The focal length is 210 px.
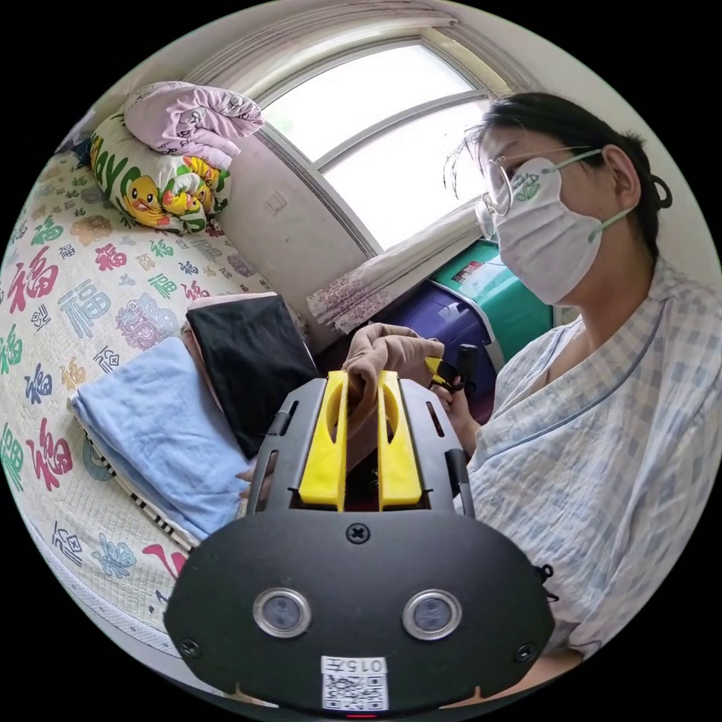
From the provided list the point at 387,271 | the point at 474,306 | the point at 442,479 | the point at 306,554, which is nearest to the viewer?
the point at 306,554

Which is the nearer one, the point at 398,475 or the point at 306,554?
the point at 306,554

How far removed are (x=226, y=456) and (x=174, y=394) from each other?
6.78 inches

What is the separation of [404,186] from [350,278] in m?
0.706

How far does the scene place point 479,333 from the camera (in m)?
0.605

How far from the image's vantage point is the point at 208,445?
13.99 inches

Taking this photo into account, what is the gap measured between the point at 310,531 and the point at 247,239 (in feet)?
4.187

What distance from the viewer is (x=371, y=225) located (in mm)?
1053

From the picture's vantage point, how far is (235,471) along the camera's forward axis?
0.378m

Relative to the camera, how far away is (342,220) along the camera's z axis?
2.992ft

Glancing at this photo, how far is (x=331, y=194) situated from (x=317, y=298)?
575 mm

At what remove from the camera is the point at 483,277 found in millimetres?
644

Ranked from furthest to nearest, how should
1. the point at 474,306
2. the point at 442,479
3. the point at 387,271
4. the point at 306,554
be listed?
the point at 387,271
the point at 474,306
the point at 442,479
the point at 306,554

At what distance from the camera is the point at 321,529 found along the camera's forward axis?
4.6 cm

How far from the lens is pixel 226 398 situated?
418 mm

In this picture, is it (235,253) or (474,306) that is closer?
(474,306)

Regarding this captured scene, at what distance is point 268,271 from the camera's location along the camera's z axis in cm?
100.7

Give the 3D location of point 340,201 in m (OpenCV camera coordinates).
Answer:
(-0.121, -0.870, 0.897)

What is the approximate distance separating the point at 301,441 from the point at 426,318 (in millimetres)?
748

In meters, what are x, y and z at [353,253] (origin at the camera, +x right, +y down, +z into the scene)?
(-0.054, -0.592, 0.996)

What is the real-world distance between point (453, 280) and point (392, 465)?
85.9 cm

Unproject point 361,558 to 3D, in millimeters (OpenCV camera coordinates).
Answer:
(-1, 47, 40)
